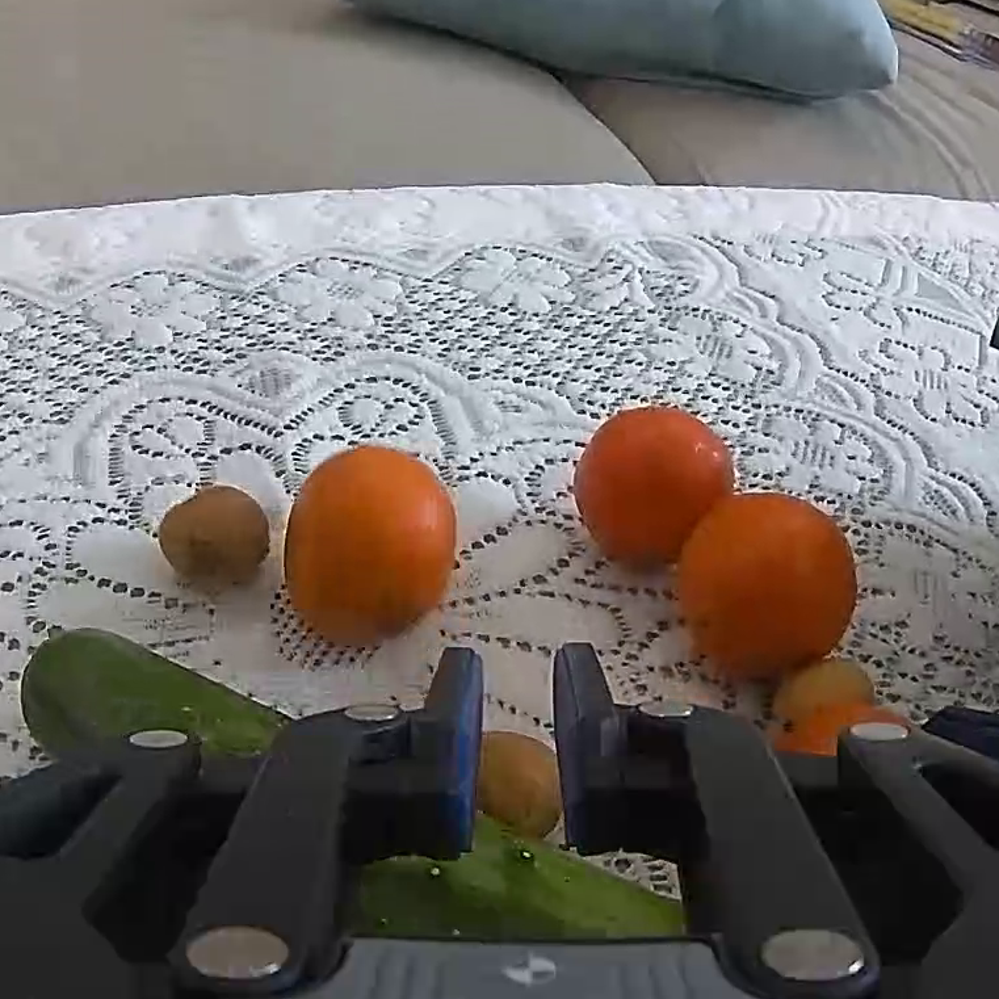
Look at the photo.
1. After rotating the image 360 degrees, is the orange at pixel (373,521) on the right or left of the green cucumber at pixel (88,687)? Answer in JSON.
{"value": "right"}
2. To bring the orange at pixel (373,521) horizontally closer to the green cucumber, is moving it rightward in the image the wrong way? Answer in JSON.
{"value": "yes"}
